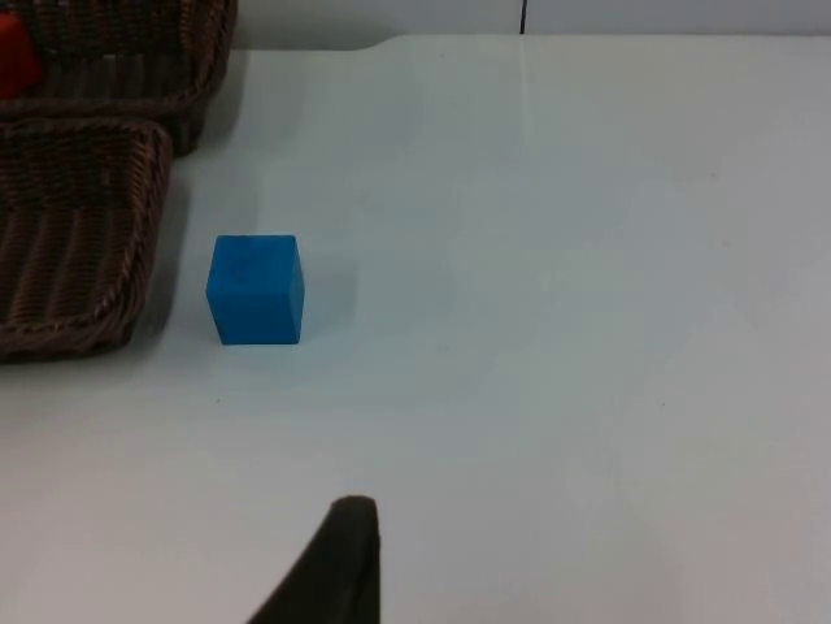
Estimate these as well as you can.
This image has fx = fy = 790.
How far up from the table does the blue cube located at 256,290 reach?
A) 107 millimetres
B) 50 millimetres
B
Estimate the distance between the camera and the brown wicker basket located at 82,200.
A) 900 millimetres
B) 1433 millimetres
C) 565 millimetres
C
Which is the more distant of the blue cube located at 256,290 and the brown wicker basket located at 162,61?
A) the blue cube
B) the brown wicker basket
B
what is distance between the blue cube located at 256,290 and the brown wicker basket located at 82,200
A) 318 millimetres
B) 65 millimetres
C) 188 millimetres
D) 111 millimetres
C
